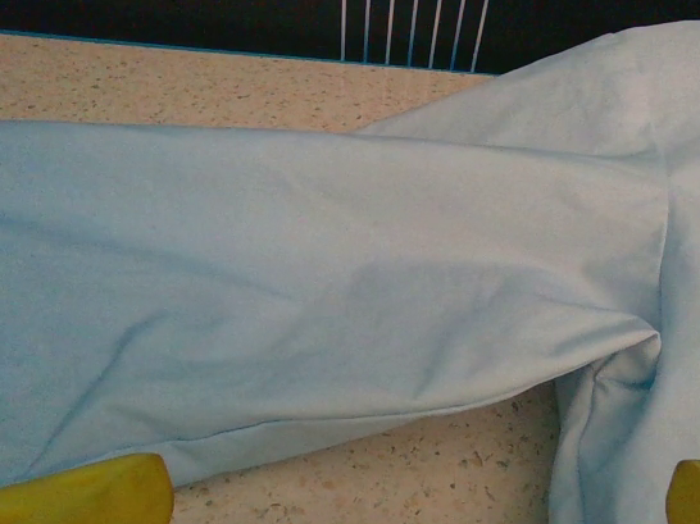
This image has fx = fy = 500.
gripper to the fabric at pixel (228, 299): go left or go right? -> left
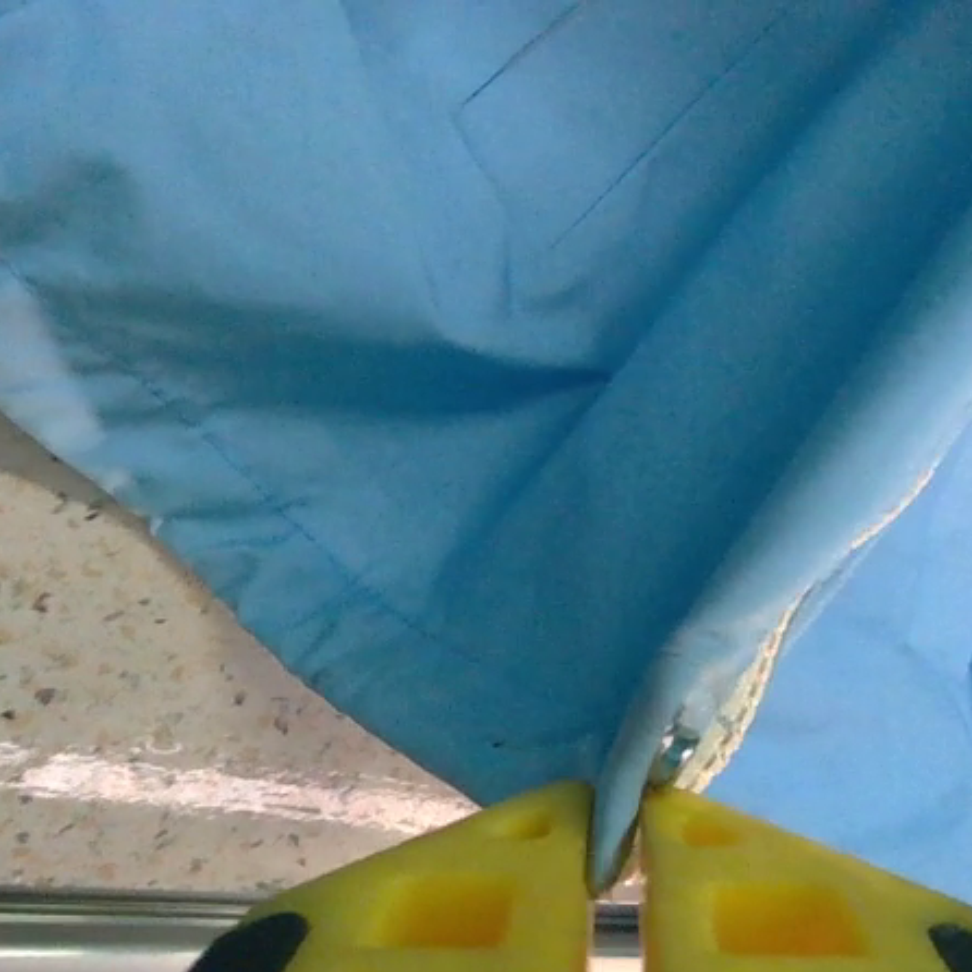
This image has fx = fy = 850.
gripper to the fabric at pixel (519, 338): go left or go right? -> left
